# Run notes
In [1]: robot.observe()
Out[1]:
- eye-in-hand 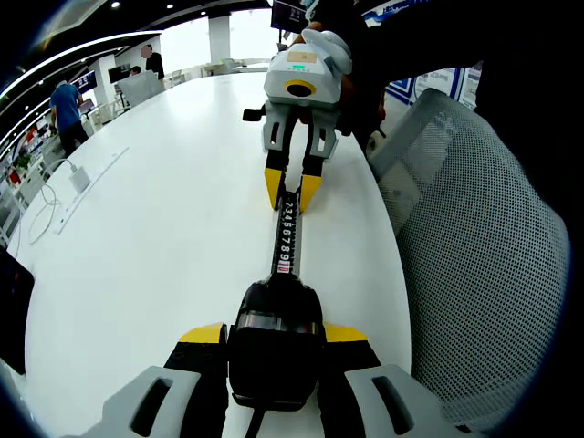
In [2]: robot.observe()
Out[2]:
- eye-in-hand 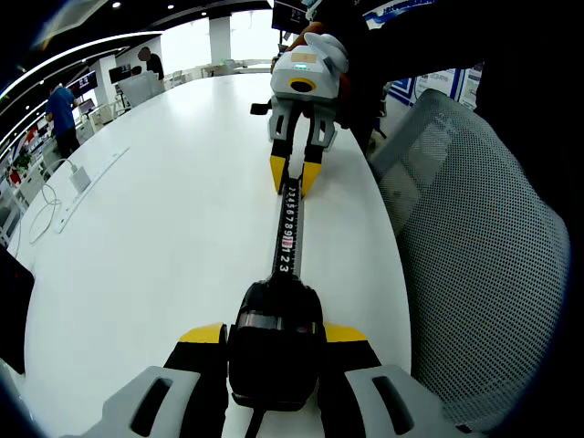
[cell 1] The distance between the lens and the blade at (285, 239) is 8.0 in.
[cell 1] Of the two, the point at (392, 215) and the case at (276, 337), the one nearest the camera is the case at (276, 337).
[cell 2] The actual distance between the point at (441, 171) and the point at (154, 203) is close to 16.3 in.
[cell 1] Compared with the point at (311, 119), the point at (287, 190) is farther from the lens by 2.5 in.
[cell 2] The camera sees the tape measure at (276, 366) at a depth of 2.9 in.
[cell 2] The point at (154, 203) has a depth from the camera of 9.4 in.
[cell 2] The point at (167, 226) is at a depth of 8.4 in.
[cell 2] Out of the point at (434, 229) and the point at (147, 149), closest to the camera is the point at (434, 229).
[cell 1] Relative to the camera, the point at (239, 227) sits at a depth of 8.6 in.
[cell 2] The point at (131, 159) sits 12.9 in from the camera.
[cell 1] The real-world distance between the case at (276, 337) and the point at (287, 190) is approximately 8.2 in.
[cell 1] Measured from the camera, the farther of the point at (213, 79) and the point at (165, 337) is the point at (213, 79).
